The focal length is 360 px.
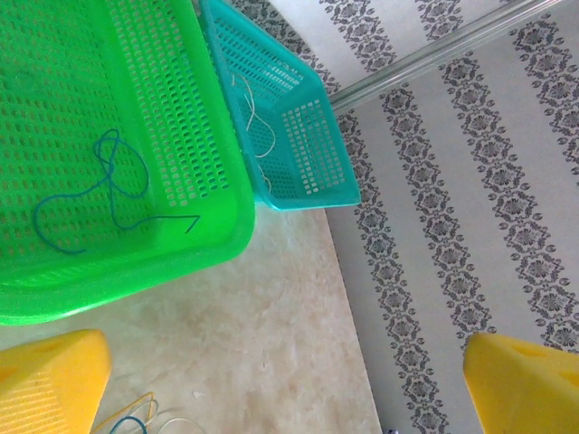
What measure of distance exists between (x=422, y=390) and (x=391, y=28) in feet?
2.330

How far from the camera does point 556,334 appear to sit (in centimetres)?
60.6

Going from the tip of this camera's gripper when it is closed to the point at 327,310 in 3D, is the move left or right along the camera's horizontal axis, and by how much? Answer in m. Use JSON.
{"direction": "right", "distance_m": 0.078}

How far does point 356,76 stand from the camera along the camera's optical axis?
2.612 feet

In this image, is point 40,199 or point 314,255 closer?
point 40,199

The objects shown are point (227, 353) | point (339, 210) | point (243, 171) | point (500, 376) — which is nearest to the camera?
point (500, 376)

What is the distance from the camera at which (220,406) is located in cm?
35.7

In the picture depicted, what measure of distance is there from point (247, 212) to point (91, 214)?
0.133 m

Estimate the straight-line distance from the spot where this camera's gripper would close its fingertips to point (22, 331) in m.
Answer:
0.229

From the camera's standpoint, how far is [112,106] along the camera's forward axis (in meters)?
0.355

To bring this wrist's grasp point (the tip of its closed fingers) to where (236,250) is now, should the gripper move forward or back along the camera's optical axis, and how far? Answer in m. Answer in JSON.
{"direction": "forward", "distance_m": 0.211}

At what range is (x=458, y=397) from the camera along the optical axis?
672 millimetres

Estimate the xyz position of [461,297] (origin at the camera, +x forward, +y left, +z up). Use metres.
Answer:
(0.689, -0.347, -0.150)

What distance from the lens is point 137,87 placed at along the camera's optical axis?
372mm

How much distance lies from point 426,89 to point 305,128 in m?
0.301

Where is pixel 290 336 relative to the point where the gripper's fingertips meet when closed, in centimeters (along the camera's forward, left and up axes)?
(41.0, -1.0, -13.1)

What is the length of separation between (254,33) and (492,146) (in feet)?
1.664

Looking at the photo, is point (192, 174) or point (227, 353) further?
point (227, 353)

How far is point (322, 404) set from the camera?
0.517m

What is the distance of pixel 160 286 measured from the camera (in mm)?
343

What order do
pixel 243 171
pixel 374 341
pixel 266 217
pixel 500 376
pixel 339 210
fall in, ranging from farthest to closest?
pixel 339 210
pixel 374 341
pixel 266 217
pixel 243 171
pixel 500 376

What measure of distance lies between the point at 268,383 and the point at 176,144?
29.9cm

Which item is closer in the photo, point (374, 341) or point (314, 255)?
point (314, 255)

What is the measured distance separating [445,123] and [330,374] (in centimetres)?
54.7

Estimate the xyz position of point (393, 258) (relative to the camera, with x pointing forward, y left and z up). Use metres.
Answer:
(0.765, -0.238, -0.082)

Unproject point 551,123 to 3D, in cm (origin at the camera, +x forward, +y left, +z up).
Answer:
(64.1, -48.8, 17.6)

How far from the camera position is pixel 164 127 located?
0.365 metres
